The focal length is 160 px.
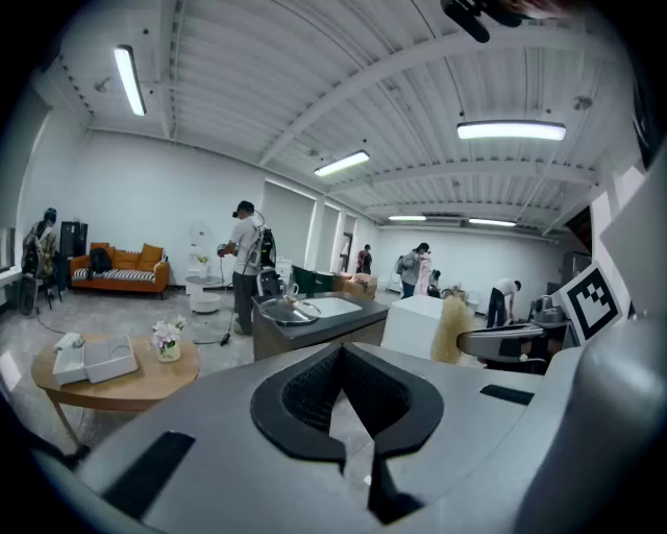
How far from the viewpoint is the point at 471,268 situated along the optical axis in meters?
3.858

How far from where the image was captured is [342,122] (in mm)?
1727

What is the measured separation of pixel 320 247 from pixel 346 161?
2720mm

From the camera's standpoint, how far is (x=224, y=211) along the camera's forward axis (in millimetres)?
2609

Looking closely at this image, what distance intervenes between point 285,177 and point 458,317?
4210 mm

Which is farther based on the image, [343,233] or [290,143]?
[343,233]

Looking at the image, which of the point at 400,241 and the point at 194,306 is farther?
the point at 400,241

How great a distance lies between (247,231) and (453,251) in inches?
208.76

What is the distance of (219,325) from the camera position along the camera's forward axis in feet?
5.364

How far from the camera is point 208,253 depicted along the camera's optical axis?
8.191ft

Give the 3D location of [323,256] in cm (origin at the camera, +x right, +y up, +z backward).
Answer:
(-43.0, 29.6, -474.4)

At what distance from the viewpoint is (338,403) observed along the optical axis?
0.891m

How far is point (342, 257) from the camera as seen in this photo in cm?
530.2

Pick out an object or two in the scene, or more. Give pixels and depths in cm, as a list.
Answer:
- lid (288, 308): 78.5 cm

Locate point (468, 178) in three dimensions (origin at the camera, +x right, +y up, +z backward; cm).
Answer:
(244.9, 163.5, -223.4)

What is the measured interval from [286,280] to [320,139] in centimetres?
276.3

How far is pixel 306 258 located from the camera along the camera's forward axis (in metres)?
4.323

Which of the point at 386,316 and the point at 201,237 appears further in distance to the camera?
the point at 201,237
